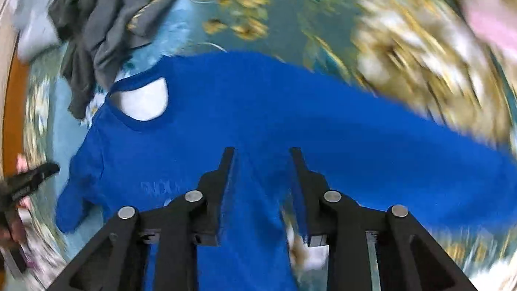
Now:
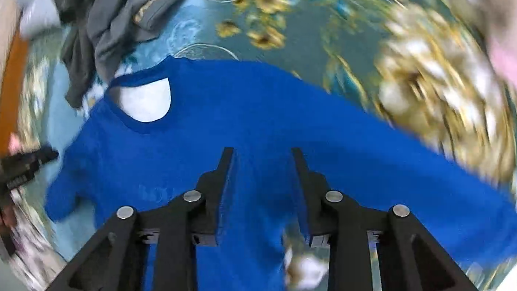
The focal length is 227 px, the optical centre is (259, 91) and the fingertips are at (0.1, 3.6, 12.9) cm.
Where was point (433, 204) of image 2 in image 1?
[430, 172]
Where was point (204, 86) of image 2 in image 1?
[196, 79]
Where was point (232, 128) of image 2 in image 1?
[227, 121]
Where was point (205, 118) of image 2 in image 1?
[200, 109]
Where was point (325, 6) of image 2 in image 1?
out of view
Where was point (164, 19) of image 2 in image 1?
[155, 25]
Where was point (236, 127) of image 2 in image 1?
[231, 119]
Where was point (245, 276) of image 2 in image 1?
[249, 260]
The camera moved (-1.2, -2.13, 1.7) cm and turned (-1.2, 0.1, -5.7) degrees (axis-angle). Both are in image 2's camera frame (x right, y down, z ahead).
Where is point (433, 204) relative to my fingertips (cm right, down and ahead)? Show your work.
Same point in image 1: (430, 172)
Lens distortion: too large to triangulate
Depth ~ 15.1 cm
Right of the camera ~ 17.0 cm
Down from the camera ~ 11.1 cm
Offset = (right, down, depth) - fingertips = (17.0, 11.1, 15.1) - (0.1, 3.6, 12.9) = (16.9, 7.5, 2.2) cm
Between the fingers? no
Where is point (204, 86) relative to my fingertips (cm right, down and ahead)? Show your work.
Same point in image 1: (196, 79)
Lens distortion: small
With the camera's turn undone = (196, 79) rotated by (1.2, -0.1, 5.7) degrees = (197, 68)
Parallax in y = 68 - 86 = -18 px
Pixels from centre = 68 - 91 = -23 px
Depth = (focal length * move down - pixels from centre * move ahead) / parallax = (227 * (-2.13) - (-23) * 1.7) / (-18) = (-483.51 - (-39.1)) / (-18) = -444.41 / (-18) = 24.7 cm
Right of the camera ~ -6.2 cm
Down from the camera ~ -0.6 cm
Offset = (right, down, depth) - fingertips = (-6.2, -0.6, 24.7) - (0.1, 3.6, 12.9) = (-6.3, -4.2, 11.8) cm
Between the fingers? no
